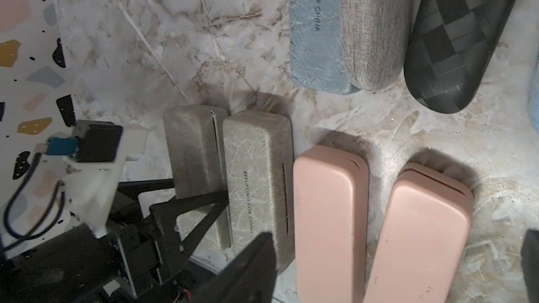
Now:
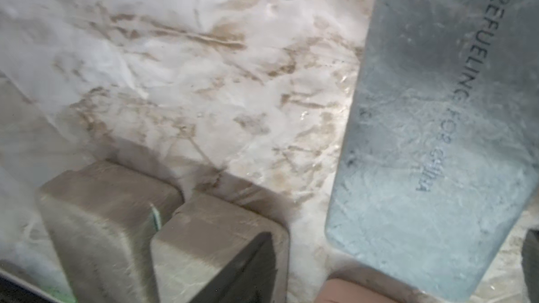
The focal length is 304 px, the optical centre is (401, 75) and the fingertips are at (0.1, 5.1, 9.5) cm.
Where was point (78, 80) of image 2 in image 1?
[196, 61]
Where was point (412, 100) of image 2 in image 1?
out of view
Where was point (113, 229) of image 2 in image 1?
[194, 119]
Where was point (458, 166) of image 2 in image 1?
[325, 11]
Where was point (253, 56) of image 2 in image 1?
[265, 17]
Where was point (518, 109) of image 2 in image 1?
out of view
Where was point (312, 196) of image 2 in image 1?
[298, 91]
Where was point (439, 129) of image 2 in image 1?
out of view
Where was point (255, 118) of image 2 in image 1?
[269, 51]
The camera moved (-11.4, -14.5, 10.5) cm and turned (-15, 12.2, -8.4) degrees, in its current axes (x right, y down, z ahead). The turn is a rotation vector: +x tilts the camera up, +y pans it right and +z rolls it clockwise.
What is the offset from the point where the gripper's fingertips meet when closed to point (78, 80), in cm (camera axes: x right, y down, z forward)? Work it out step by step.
Same point in image 1: (196, 61)
Lens distortion: small
Without the rotation = (196, 61) rotated by (15, -12.2, 8.4) degrees = (76, -78)
Shift in y = -78 - 80 = -158 px
Pixels from centre = -78 - 75 = -153 px
Depth = (focal length × move down - pixels from centre × move ahead) / shift = (304 × (-14.5) - (-153) × 10.5) / (-158) = (-4408 - (-1606.5)) / (-158) = -2801.5 / (-158) = 17.7 cm
Right of the camera = (x - centre x) × depth / focal length = (78 - 401) × 17.7 / 304 = -18.8 cm
Down from the camera = (y - centre y) × depth / focal length = (80 - 75) × 17.7 / 304 = 0.3 cm
Offset = (right, down, depth) - fingertips = (-18.8, 0.3, 17.7) - (0.1, 5.1, 9.5) = (-18.9, -4.8, 8.2) cm
If I closed now, would that point be between the fingertips? no
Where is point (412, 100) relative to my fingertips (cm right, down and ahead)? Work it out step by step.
Same point in image 1: out of view, so can't triangulate
Depth by eye ≈ 9.3 cm
Right of the camera = (x - centre x) × depth / focal length = (412 - 401) × 9.3 / 304 = 0.3 cm
Down from the camera = (y - centre y) × depth / focal length = (100 - 75) × 9.3 / 304 = 0.8 cm
Offset = (right, down, depth) - fingertips = (0.3, 0.8, 9.3) - (0.1, 5.1, 9.5) = (0.2, -4.3, -0.2) cm
If I closed now, would that point be between the fingertips? no
